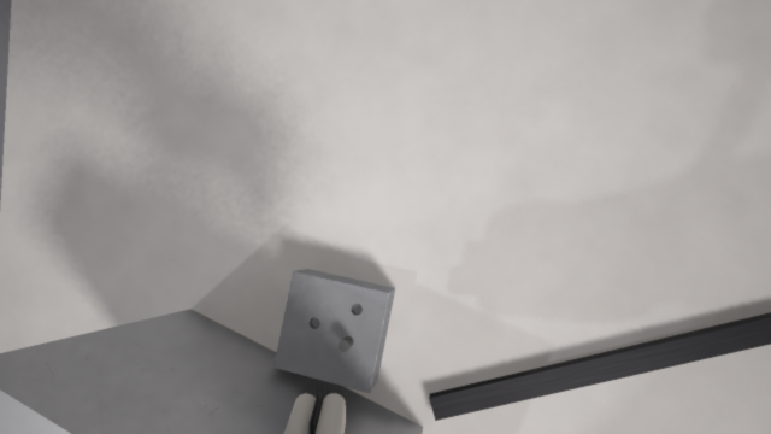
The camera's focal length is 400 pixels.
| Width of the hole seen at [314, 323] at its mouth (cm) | 0.7 cm |
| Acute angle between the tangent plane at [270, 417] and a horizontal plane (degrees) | 90 degrees |
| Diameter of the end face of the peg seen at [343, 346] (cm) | 0.7 cm |
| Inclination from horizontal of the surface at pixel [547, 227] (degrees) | 0 degrees |
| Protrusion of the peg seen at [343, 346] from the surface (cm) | 1.0 cm |
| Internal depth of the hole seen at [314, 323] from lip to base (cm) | 0.5 cm |
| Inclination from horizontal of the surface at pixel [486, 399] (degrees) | 0 degrees |
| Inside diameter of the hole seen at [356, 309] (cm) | 0.7 cm |
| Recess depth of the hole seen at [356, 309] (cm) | 0.5 cm |
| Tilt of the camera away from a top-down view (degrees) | 10 degrees |
